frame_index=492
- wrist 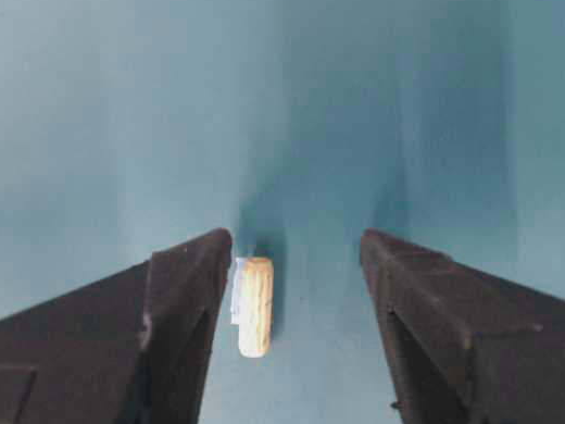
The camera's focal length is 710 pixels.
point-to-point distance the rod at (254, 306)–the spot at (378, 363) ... 3.4 cm
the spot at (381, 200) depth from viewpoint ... 16.3 cm
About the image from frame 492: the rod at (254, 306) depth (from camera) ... 16.1 cm
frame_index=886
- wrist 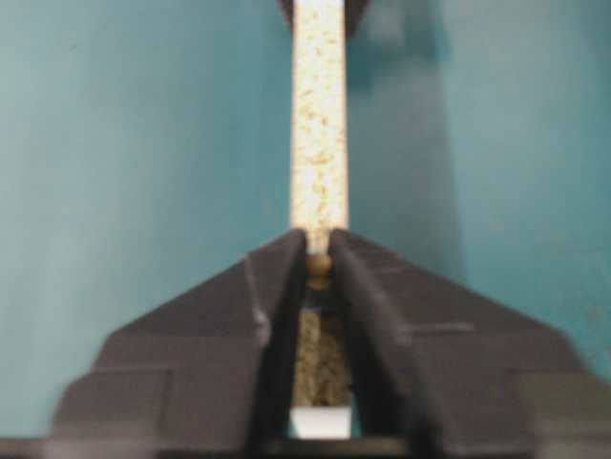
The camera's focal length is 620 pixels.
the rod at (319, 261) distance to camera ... 14.6 cm
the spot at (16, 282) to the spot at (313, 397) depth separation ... 2.7 cm
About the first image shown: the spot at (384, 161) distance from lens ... 16.1 cm
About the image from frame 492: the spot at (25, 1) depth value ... 16.2 cm
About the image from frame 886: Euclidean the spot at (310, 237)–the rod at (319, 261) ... 0.7 cm
